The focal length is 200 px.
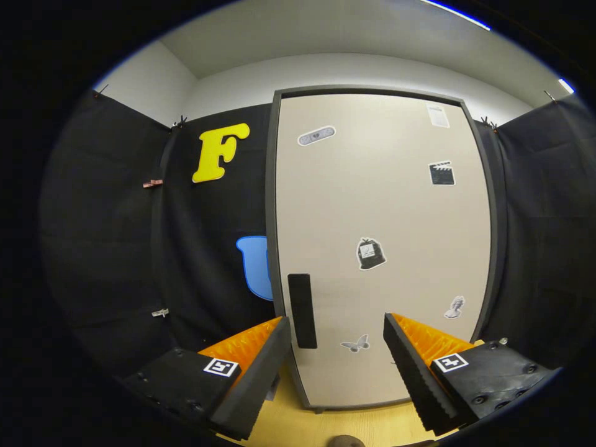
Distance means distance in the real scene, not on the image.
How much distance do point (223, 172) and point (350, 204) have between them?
0.694 meters

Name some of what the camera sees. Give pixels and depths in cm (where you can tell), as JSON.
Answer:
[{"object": "shoe cabinet", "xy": [379, 249], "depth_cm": 25.9}, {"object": "floor", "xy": [361, 425]}]

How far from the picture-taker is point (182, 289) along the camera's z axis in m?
0.782

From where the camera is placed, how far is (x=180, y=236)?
798 millimetres

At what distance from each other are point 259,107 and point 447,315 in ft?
3.505

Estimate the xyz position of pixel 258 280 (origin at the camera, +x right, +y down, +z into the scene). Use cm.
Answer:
(-15.9, 25.0, 75.0)

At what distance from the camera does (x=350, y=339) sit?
0.873 feet

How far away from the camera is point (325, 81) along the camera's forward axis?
0.793 metres

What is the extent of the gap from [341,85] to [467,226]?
13.71 inches

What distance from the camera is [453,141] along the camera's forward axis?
234 mm

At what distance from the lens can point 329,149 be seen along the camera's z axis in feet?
0.919

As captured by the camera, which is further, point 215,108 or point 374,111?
point 215,108

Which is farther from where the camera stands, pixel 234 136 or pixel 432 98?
pixel 234 136

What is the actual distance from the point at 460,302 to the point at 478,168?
257 millimetres

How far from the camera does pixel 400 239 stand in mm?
252

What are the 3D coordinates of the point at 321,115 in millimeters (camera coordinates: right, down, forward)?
(30, -202, 286)

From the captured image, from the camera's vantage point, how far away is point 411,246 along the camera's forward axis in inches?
9.75
